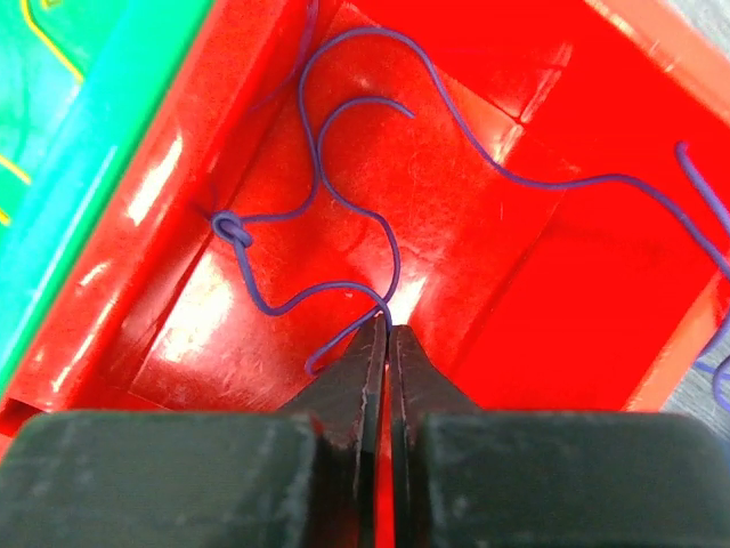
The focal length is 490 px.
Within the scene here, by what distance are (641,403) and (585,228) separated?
0.06 meters

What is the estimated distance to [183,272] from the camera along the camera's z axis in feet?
0.51

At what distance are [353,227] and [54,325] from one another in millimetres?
96

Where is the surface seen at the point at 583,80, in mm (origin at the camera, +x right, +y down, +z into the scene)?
(51, -45, 111)

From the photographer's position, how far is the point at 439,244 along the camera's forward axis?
0.558 feet

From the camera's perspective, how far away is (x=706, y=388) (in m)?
0.20

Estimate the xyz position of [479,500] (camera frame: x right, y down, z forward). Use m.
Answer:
(0.007, 0.014, 0.030)

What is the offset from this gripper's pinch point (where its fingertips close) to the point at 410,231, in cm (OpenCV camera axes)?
(0.9, -3.2, 1.8)

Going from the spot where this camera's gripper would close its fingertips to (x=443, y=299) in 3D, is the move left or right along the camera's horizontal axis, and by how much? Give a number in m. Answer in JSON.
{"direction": "right", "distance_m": 0.021}

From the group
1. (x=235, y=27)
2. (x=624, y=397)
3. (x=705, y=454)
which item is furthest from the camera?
(x=624, y=397)

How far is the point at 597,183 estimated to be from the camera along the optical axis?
0.501 ft

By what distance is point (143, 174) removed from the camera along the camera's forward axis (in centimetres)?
8.3

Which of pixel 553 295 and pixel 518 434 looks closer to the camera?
pixel 518 434

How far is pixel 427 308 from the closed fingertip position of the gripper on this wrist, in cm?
2.9

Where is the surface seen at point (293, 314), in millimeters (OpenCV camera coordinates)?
(-24, 14, 168)

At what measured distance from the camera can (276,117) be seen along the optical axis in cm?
15.3

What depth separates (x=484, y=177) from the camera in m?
0.17

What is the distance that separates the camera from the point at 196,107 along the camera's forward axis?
82 mm

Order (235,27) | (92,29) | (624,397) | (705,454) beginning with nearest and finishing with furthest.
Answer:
(705,454) < (235,27) < (624,397) < (92,29)

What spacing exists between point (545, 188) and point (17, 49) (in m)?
0.17

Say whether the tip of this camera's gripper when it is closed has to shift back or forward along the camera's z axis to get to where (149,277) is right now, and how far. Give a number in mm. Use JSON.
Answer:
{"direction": "back", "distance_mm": 50}

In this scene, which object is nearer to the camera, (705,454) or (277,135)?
(705,454)

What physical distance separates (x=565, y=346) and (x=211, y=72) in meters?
0.11

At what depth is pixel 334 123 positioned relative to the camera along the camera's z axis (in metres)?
0.16

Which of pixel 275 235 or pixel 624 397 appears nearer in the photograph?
pixel 624 397

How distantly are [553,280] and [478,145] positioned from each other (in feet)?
0.17
